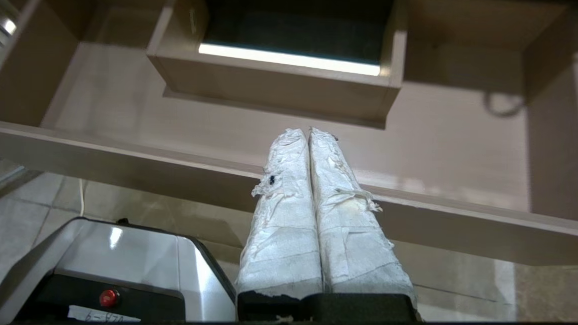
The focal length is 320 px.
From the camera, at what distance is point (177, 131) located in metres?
0.615

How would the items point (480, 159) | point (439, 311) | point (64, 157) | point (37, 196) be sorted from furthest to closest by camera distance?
1. point (37, 196)
2. point (439, 311)
3. point (480, 159)
4. point (64, 157)

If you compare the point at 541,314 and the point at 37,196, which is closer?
the point at 541,314

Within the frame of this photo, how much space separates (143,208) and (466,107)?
775 millimetres

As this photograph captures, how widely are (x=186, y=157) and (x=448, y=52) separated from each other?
55.1 centimetres

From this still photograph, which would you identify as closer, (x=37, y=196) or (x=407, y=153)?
(x=407, y=153)

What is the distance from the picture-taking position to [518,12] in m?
0.545

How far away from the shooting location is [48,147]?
424 millimetres

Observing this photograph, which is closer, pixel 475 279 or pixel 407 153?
pixel 407 153

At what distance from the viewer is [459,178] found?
22.03 inches

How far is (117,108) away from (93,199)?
0.340 meters

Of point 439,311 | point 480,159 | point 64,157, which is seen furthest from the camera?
point 439,311

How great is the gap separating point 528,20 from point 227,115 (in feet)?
1.823

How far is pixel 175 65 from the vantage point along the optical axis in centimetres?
55.2

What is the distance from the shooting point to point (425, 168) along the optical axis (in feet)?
1.863

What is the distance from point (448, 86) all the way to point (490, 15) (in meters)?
0.133

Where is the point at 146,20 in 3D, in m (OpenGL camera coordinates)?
(-0.320, 0.317, -0.705)

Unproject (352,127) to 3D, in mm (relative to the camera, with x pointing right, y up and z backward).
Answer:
(117, 65, -601)

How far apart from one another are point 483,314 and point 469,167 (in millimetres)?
373

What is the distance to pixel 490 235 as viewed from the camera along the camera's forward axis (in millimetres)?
388

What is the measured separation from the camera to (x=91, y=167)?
0.473 meters

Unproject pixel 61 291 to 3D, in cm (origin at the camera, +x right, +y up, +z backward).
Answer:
(-38.7, -22.0, -53.4)

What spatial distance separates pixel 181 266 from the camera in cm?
53.9
